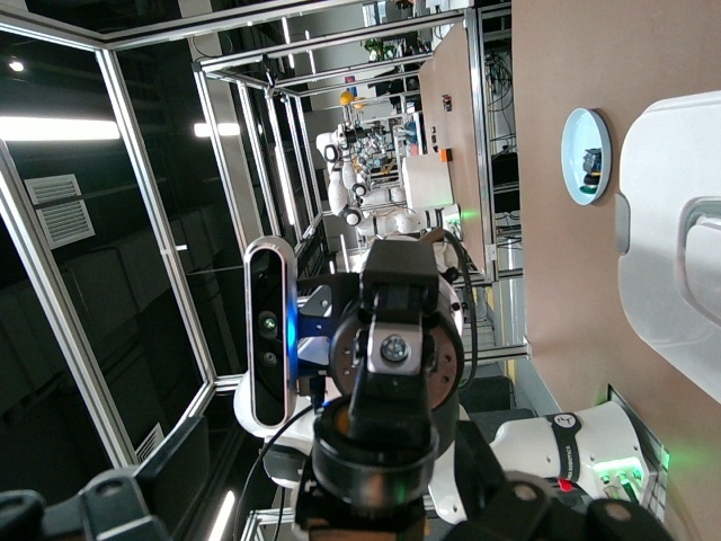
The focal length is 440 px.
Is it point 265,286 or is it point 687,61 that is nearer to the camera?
point 265,286

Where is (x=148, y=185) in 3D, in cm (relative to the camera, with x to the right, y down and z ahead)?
(-68.5, -27.7, 138.1)

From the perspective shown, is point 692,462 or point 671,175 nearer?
point 671,175

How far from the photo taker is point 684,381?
2.093 feet

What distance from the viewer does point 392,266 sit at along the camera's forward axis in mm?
146

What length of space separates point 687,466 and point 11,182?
54.81 inches

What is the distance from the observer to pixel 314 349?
274 millimetres

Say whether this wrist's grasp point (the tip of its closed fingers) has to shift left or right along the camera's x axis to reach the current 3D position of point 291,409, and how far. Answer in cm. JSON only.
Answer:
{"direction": "left", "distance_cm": 3.5}

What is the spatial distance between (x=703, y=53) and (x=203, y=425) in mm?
670

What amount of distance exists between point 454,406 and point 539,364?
1266 mm

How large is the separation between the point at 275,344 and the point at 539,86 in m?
1.072

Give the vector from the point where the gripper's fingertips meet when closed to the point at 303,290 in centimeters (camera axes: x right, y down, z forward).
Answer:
(-3.0, -4.7, 13.8)

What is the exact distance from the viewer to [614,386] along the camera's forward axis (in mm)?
871

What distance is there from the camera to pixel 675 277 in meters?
0.372

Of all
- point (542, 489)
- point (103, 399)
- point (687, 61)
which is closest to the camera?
point (542, 489)

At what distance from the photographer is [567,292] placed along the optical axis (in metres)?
1.070

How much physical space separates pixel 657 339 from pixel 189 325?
146.1cm

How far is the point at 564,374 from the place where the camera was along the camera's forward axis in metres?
1.168

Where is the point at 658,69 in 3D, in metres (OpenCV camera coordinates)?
(0.413, -0.284, 0.604)

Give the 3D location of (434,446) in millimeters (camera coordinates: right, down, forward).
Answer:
(18, 45, 111)

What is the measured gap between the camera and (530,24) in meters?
1.079

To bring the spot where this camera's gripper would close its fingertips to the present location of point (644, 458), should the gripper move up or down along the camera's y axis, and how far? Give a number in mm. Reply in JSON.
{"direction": "down", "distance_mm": 275}

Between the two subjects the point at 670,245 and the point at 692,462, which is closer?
the point at 670,245

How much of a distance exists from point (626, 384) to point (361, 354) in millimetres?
864

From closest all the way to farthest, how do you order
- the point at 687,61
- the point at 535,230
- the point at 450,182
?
the point at 687,61 → the point at 535,230 → the point at 450,182

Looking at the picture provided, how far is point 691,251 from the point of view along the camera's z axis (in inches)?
13.57

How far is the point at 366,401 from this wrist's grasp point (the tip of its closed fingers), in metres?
0.059
